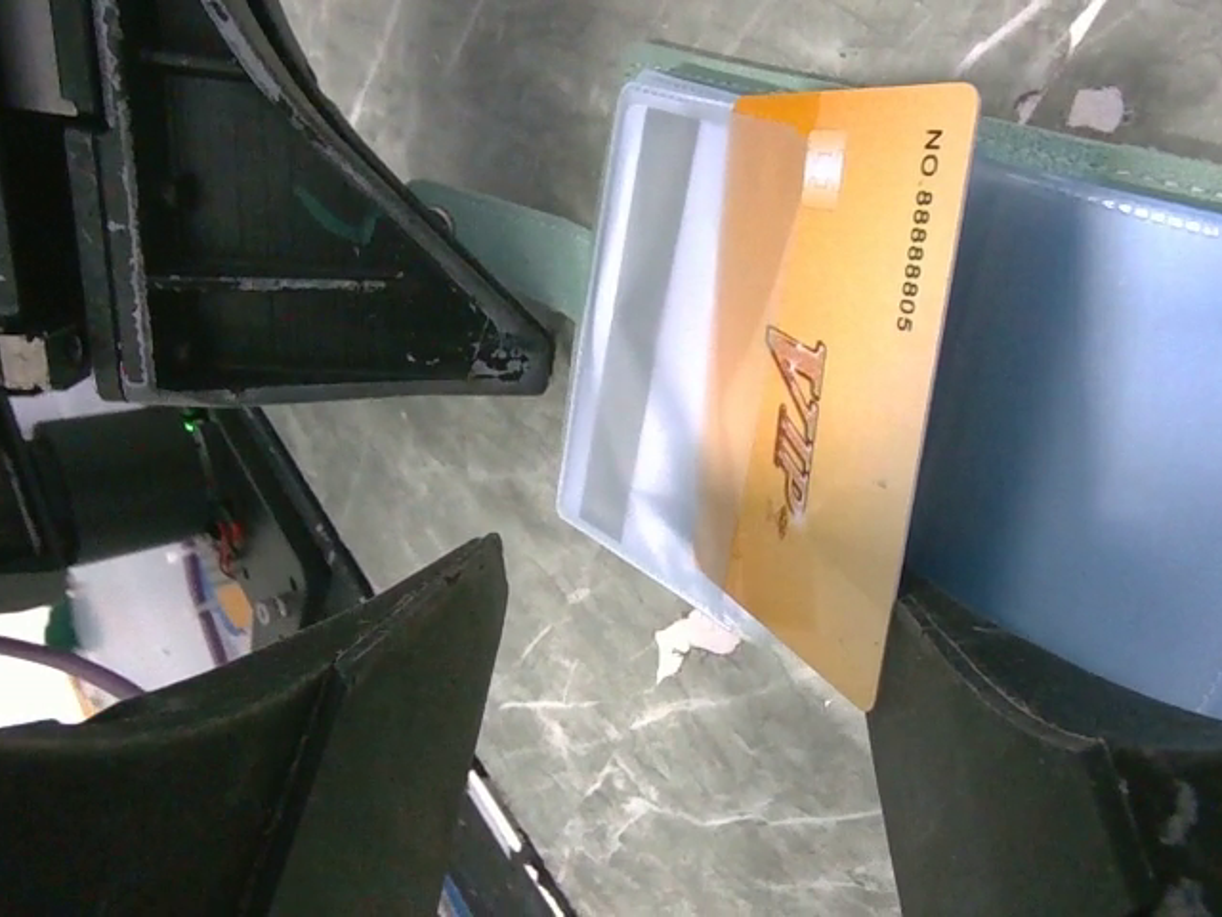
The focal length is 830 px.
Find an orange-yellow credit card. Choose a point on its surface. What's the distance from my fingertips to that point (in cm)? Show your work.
Where the fingertips would meet: pixel (674, 559), depth ≈ 14.9 cm
Orange-yellow credit card: pixel (850, 157), depth ≈ 11.4 cm
Ahead = object depth - fingertip depth = 11.4 - 14.9 = -3.5 cm
Right of the fingertips ≈ 2.6 cm
Down from the fingertips ≈ -5.9 cm
Total distance = sqrt(ahead^2 + right^2 + down^2) = sqrt((-3.5)^2 + 2.6^2 + (-5.9)^2) = 7.3 cm
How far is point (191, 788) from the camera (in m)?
0.060
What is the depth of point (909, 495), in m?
0.112
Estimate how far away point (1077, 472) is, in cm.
11.5
